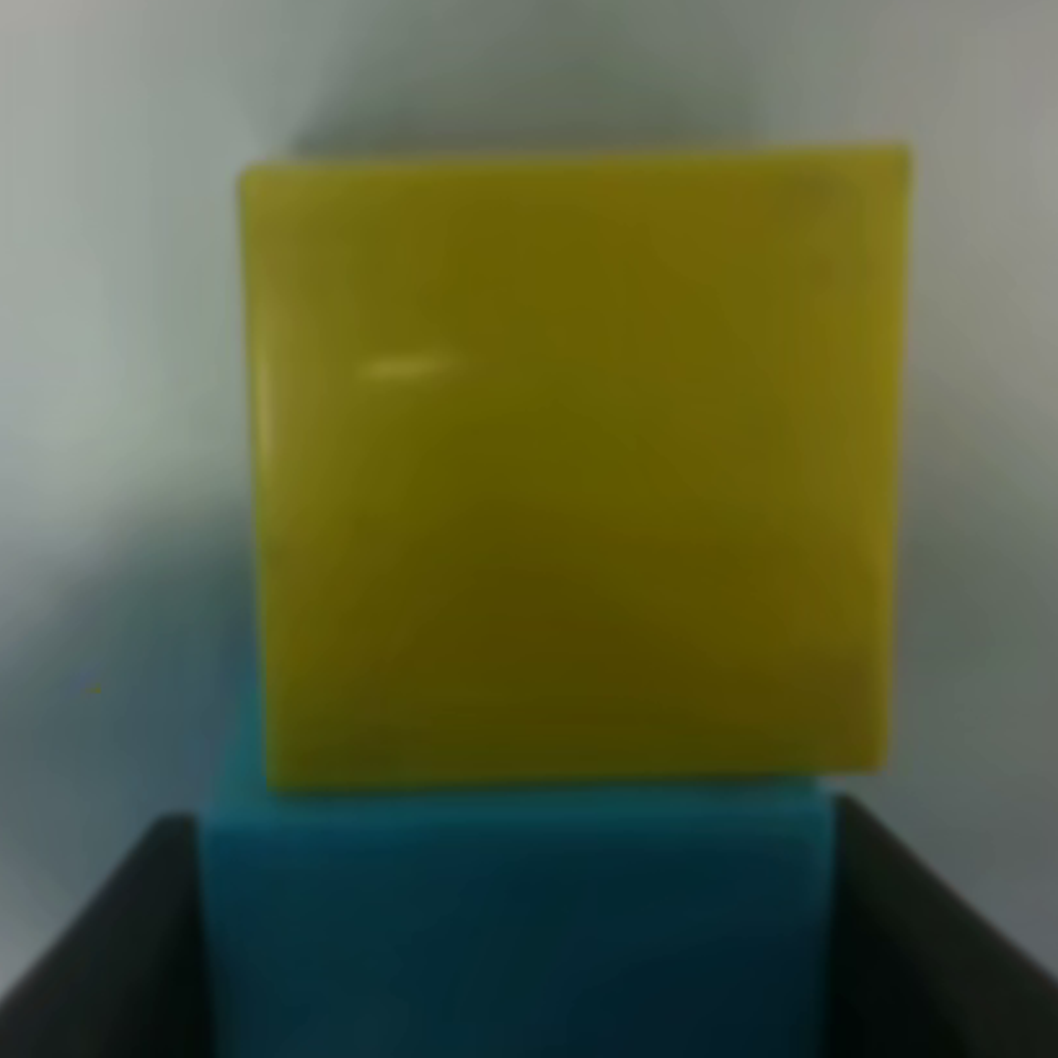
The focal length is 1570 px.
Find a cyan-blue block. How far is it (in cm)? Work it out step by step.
Location: (521, 945)
Edges: (208, 927), (826, 927)
Apparent size = 826 − 208 = 618 px
Actual size ≈ 4.3 cm
Distance from the camera = focal length × actual size ÷ apparent size = 1570 × 4.3 ÷ 618 = 10.9 cm
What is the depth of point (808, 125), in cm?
13.4
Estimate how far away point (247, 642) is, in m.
0.138
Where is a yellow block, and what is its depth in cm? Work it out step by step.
Location: (578, 397)
Edges: (575, 159), (593, 777)
Apparent size = √((593 − 575)² + (777 − 159)²) = 618 px
Actual size ≈ 4.3 cm
Distance from the camera = focal length × actual size ÷ apparent size = 1570 × 4.3 ÷ 618 = 10.9 cm
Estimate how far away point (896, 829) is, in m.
0.142
